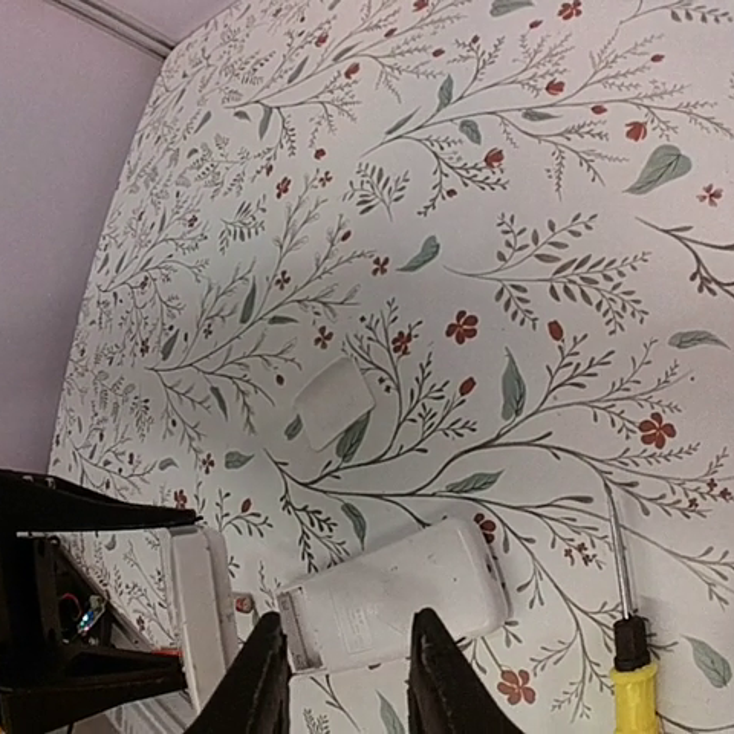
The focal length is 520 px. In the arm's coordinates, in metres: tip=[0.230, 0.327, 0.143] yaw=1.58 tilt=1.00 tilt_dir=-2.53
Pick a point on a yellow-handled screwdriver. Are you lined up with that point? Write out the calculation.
Yellow-handled screwdriver: at (635, 672)
Going straight down, the gripper lands at: (565, 565)
Offset right in the picture ≈ 0.032 m
Offset up in the picture ≈ -0.041 m
Picture right, in the arm's axes = (cos(yaw), sin(yaw)) = (cos(1.58), sin(1.58)) = (-0.009, 1.000)
Picture up, in the arm's axes = (-sin(yaw), cos(yaw)) = (-1.000, -0.009)
Move = offset right × picture right + offset up × picture up = 0.032 × (-0.009, 1.000) + (-0.041) × (-1.000, -0.009) = (0.041, 0.032) m
Target = tip + move = (0.230, 0.327) + (0.041, 0.032) = (0.271, 0.359) m
Distance to move = √(0.041² + 0.032²) = 0.052 m
Lined up (within 0.02 m)? 0.052 ≥ 0.02, so no
